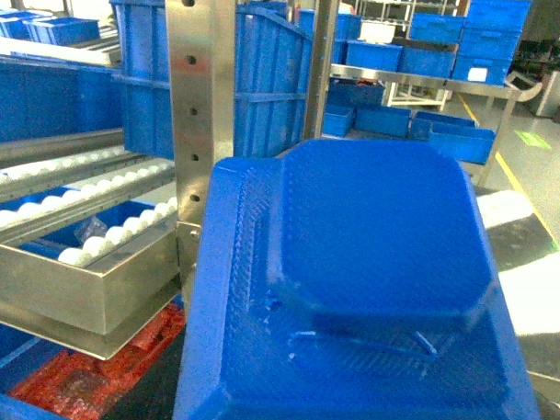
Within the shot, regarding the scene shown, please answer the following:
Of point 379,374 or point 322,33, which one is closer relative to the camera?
point 379,374

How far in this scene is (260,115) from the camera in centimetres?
82.9

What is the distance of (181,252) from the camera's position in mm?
469

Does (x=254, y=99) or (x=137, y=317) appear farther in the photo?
(x=254, y=99)

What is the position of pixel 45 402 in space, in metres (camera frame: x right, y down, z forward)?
(-0.450, 0.372, 0.717)

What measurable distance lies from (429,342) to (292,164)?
0.037 m

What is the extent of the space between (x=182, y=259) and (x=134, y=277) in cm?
8.6

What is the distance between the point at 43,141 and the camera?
79.2cm

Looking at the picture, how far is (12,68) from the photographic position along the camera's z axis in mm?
746

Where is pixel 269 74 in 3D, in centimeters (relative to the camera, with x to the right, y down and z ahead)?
(-2.2, -30.2, 83.3)

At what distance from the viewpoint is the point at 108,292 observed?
1.155ft

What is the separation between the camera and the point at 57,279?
0.357 m

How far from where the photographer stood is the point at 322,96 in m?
0.986

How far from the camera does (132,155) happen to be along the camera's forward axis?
0.868 meters

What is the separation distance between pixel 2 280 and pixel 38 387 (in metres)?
0.494

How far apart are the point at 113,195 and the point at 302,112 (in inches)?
25.10

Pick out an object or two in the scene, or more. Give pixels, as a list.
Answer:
- roller shelf level (87, 244)

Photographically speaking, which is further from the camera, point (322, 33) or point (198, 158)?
point (322, 33)
